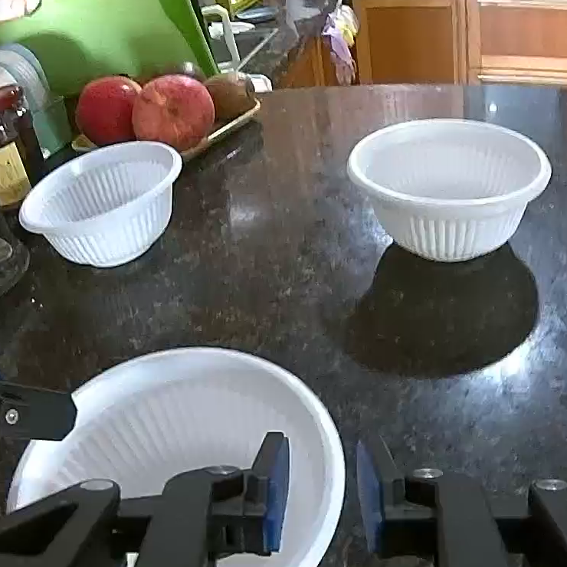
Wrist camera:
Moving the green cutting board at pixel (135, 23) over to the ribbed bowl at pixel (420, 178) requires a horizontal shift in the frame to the right.
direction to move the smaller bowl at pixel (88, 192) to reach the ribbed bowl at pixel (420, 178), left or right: right
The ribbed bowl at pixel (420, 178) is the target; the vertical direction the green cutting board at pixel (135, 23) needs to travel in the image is down.
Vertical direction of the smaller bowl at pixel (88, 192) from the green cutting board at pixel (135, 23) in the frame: down
